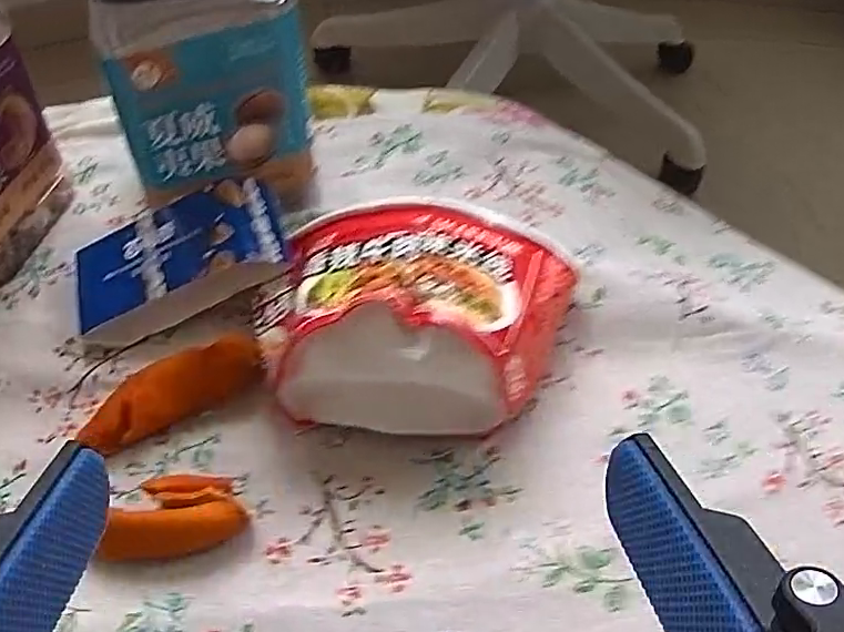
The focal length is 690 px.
Figure out the length of the small blue carton. Measure in inches. Reply in plain English. Tip to tip, the small blue carton measures about 4.2 in.
How far is the small blue carton from where the picture was taken (inches)? Reply in plain English. Along the camera's viewing axis, the small blue carton is 11.9 in out.
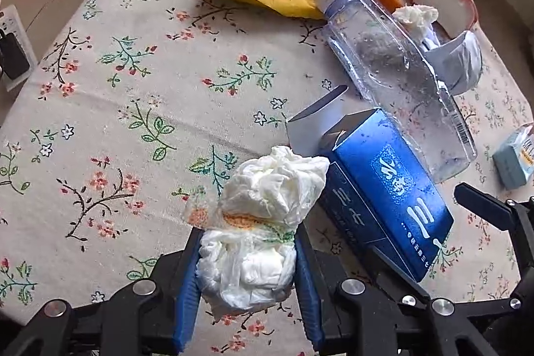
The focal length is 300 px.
How far is the white tissue at (248, 260) from where the picture was taken (inches)? Reply in plain English. Along the camera's viewing axis, the white tissue at (248, 260) is 3.7 in out.
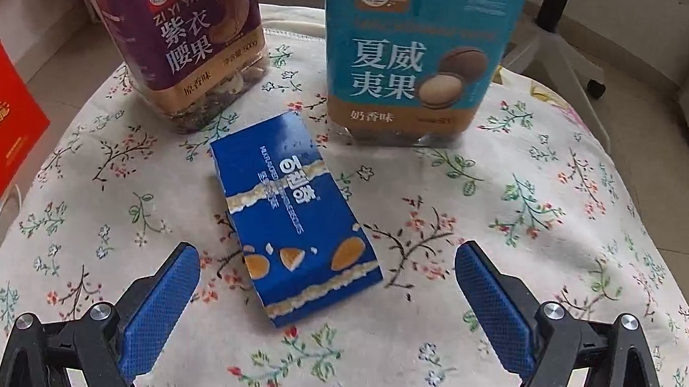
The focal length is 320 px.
How far is the biscuit box at (308, 252) from where the picture was taken (inches)? Reply in plain English. Along the camera's viewing axis, the biscuit box at (308, 252) is 5.3 in out.
